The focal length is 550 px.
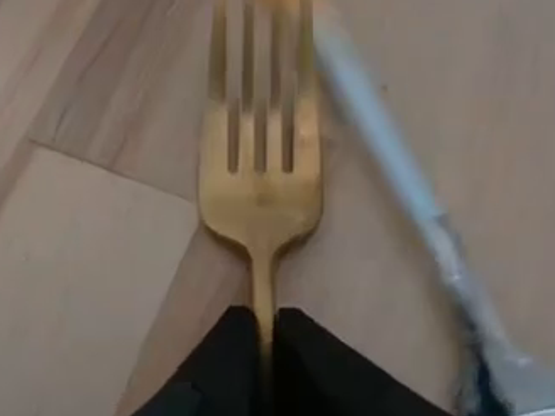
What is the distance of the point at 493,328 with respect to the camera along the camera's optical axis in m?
0.108

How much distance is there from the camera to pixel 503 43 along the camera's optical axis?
131mm

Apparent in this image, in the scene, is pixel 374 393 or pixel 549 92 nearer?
pixel 374 393

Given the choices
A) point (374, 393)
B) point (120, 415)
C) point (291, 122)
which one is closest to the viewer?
point (374, 393)

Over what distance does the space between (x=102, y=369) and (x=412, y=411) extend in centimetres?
6.0

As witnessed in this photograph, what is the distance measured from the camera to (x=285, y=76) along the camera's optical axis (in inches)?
4.78

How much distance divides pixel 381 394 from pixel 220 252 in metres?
0.049

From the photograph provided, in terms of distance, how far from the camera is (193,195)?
113 mm

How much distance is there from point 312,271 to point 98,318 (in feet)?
0.141

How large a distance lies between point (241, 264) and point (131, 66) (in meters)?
0.052

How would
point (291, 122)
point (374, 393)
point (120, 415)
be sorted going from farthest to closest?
point (291, 122) → point (120, 415) → point (374, 393)

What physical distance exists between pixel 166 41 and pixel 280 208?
0.157 feet

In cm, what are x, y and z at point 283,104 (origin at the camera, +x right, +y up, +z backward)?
(0.1, 2.2, -11.9)

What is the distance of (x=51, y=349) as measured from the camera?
0.100m

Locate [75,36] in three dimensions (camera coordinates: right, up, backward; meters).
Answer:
(-0.046, 0.039, -0.124)

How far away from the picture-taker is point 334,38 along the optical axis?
128 millimetres

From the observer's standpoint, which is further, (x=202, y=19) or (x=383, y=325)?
(x=202, y=19)

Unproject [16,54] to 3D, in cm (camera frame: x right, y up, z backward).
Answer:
(-5.9, 3.5, -12.1)

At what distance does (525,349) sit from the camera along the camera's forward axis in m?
0.108

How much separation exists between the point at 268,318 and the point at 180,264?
2.1 centimetres

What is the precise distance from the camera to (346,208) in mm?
114

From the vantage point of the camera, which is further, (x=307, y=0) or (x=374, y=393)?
(x=307, y=0)

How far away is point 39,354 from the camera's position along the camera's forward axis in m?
0.100
